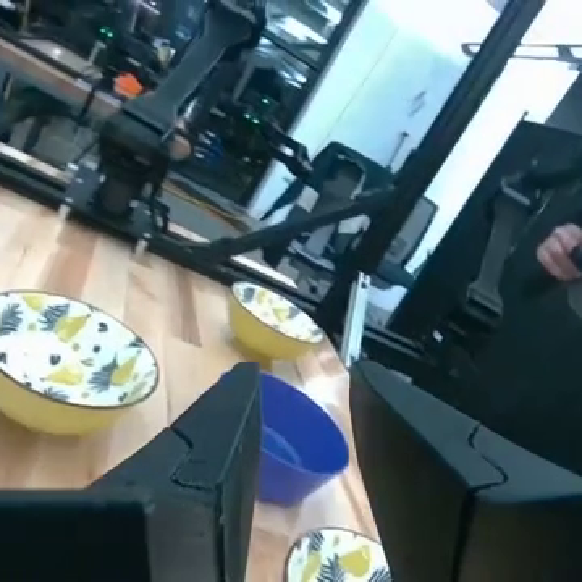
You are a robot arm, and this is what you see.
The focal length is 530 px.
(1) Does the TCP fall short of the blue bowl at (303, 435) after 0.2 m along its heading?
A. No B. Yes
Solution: B
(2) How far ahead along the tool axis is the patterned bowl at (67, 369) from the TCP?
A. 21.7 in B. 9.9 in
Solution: B
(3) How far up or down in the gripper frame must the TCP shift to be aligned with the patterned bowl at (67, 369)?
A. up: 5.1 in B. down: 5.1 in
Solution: B
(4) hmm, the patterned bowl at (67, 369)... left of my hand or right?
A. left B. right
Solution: A
